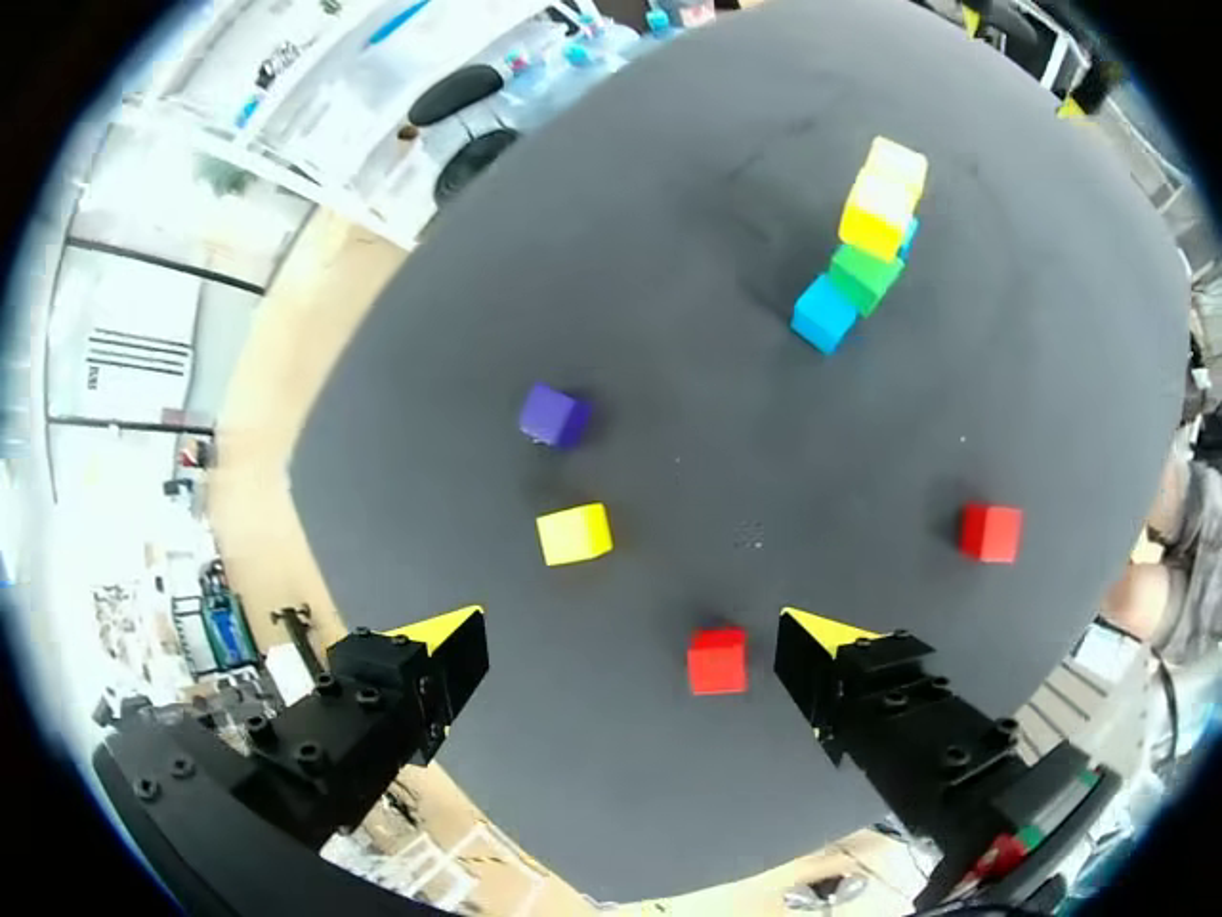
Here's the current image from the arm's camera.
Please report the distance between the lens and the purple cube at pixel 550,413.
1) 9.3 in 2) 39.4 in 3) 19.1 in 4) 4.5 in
1) 9.3 in
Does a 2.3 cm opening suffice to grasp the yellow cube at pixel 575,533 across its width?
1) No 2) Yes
1) No
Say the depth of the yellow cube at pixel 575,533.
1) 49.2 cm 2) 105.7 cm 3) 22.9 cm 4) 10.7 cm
3) 22.9 cm
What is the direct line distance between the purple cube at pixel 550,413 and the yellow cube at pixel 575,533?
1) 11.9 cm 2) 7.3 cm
2) 7.3 cm
